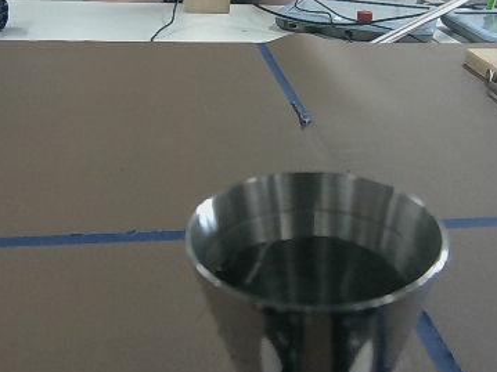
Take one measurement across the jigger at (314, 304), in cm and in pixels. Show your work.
Physical size ~ 4.8 cm
Edge pixels: (208, 304), (421, 304)
Apparent size = 421 - 208 = 213 px
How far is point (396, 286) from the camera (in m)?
0.165
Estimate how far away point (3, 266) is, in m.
0.326
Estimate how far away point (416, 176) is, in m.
0.444
